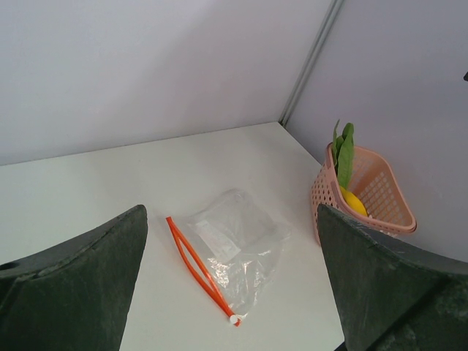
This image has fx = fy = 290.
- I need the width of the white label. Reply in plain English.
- The real width of the white label is roughly 4.3 centimetres.
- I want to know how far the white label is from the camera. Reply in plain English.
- The distance between the lens and the white label is 59.7 centimetres.
